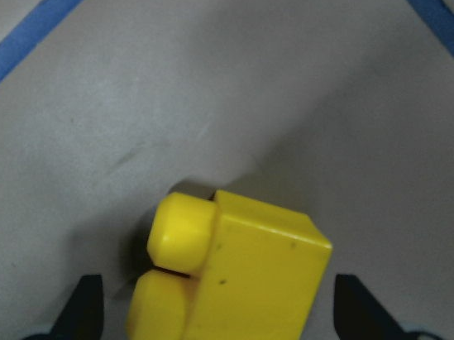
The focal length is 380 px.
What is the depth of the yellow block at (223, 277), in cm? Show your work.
Physical size: about 5.4 cm
Opposite edges: (151, 258), (312, 302)
Size in pixels = sqrt((312 - 151)^2 + (302 - 258)^2) = 167 px
Distance = focal length * physical size / size in pixels = 380 * 5.4 / 167 = 12.3 cm
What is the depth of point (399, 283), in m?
0.156
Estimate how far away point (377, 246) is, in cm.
15.4
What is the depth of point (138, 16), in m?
0.142
